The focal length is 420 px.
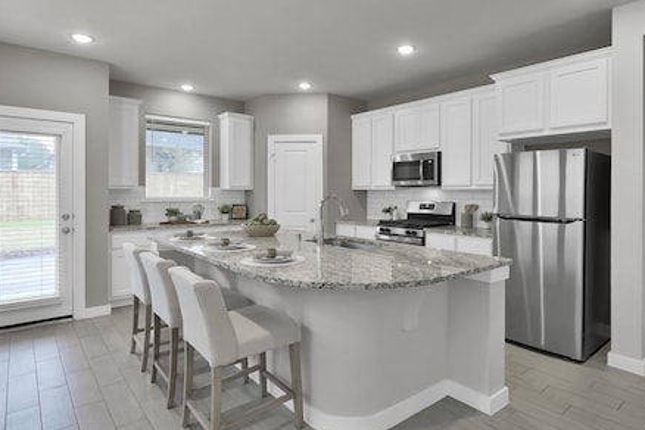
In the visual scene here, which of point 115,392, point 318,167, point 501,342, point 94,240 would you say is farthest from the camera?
point 318,167

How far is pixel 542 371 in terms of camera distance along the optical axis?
295cm

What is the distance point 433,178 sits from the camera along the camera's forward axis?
15.5 ft

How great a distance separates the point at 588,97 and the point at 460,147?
60.1 inches

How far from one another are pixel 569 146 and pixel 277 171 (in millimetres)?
3641

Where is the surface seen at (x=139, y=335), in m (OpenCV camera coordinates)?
(-1.52, 1.00, 3.75)

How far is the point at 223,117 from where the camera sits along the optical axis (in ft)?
19.4

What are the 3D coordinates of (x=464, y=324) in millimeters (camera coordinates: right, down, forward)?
(878, 666, 2520)

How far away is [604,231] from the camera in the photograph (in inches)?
129

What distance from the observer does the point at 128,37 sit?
3776 mm

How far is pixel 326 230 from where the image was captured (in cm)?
591

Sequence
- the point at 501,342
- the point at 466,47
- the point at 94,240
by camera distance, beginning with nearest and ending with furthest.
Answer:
the point at 501,342, the point at 466,47, the point at 94,240

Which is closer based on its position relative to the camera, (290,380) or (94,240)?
(290,380)

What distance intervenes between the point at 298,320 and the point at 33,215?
3.19 meters

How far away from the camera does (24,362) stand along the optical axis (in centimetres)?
346

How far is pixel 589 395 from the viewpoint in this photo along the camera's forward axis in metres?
2.58

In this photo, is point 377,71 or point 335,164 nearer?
point 377,71

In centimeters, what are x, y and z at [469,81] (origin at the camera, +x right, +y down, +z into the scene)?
(176, -160, 477)

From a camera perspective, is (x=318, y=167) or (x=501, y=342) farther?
(x=318, y=167)

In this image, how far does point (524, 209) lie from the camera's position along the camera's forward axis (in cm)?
334

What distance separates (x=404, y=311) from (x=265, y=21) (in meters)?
2.51

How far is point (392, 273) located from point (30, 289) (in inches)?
151

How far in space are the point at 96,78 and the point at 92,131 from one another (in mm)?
558
